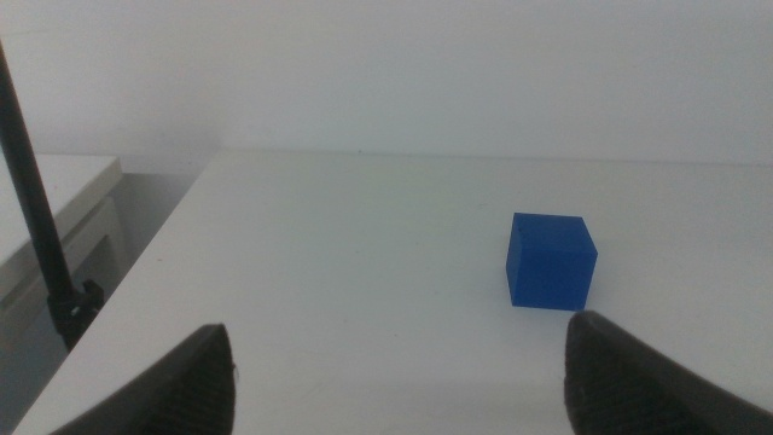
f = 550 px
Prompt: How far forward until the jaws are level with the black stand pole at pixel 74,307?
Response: 269 millimetres.

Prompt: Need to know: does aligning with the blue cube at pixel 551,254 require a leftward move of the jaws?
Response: No.

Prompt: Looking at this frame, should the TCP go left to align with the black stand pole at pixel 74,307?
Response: Yes.

